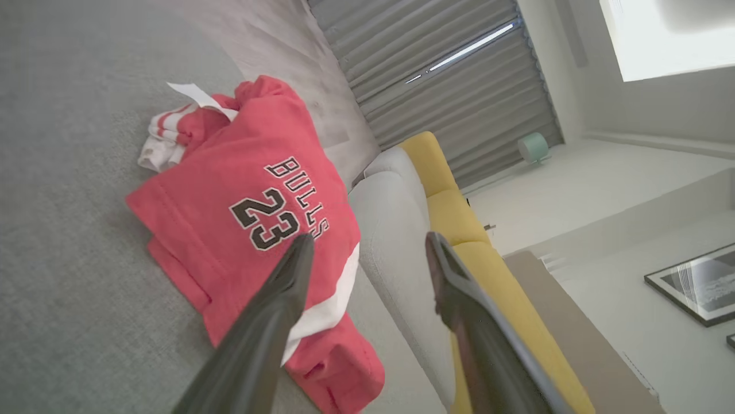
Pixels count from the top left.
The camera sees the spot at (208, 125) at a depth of 0.18 meters.
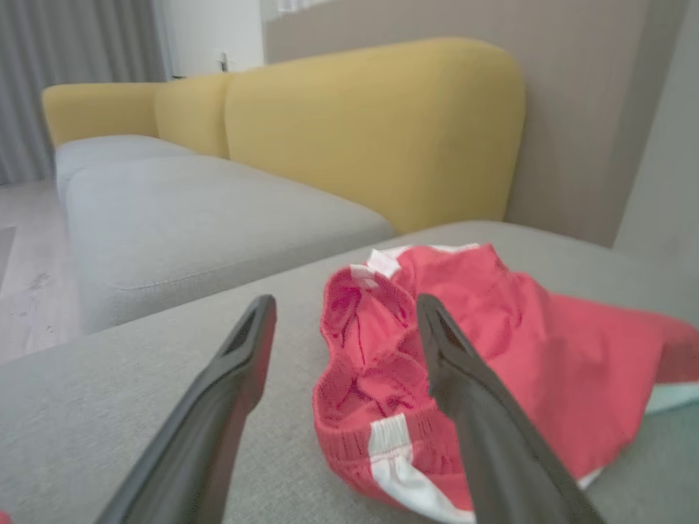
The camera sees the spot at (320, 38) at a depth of 1.38 meters.
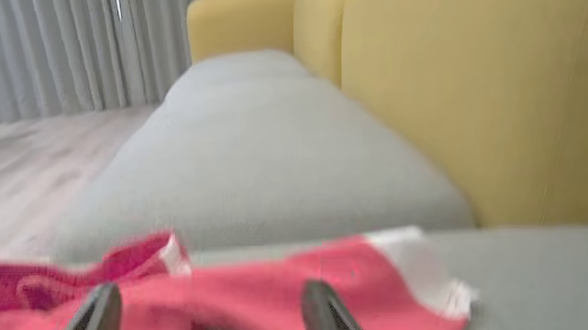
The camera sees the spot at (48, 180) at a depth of 1.92 meters.
